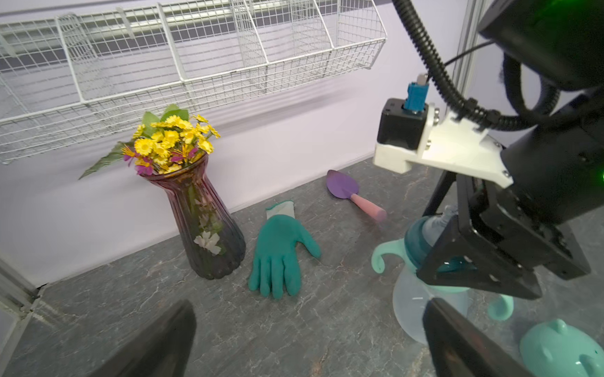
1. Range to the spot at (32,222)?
Maybe 17.3 inches.
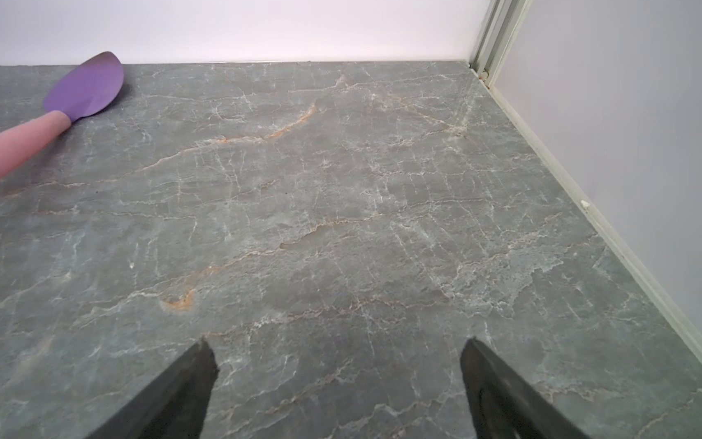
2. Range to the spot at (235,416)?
Maybe 5.6 inches.
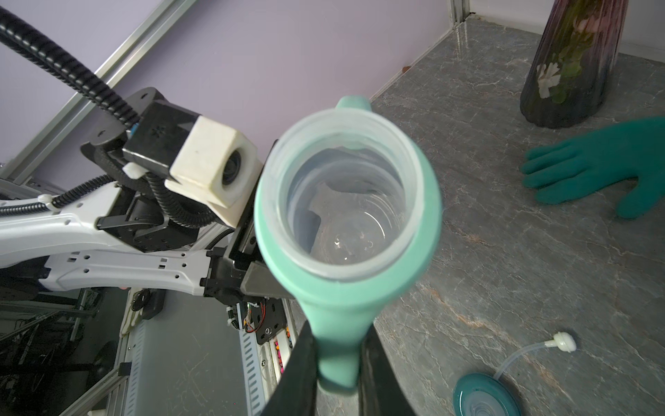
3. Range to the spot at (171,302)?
Maybe 25.9 inches.
